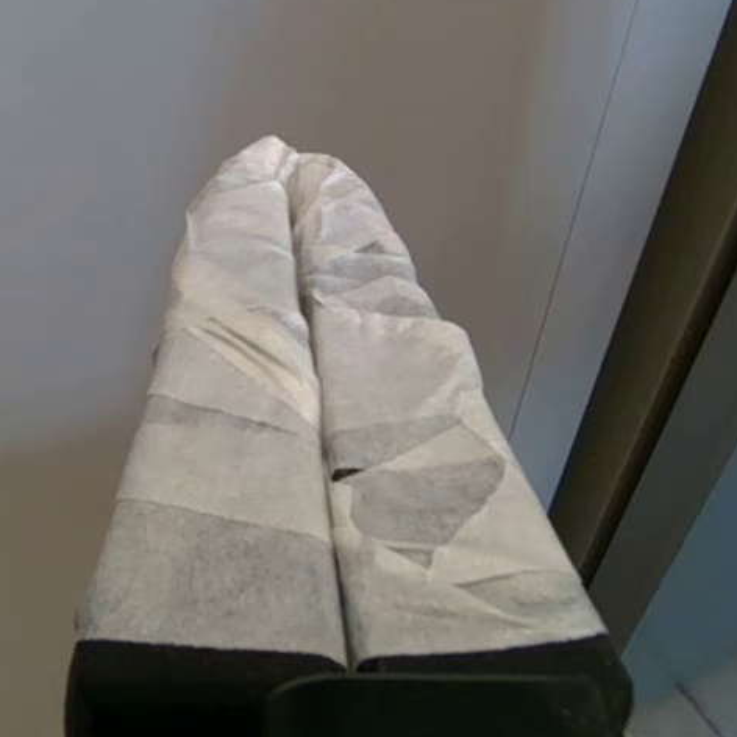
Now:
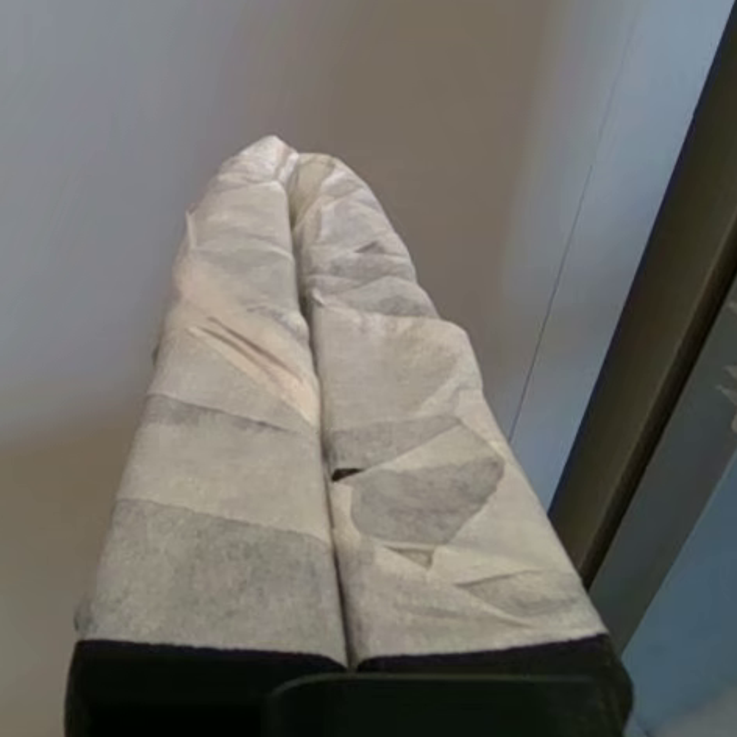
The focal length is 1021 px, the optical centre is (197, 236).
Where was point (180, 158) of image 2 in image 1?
out of view
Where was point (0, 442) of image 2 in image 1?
out of view
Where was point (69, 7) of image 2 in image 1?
out of view
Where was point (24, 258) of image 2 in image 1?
out of view
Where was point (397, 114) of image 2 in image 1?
out of view
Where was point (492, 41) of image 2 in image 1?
out of view
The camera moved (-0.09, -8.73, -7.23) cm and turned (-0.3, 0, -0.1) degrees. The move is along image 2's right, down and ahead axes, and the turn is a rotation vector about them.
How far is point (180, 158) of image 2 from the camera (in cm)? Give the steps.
Match in image 1: out of view, so can't triangulate
Depth: about 42.1 cm
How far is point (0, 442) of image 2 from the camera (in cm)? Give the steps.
Match in image 1: out of view, so can't triangulate
Depth: about 48.8 cm
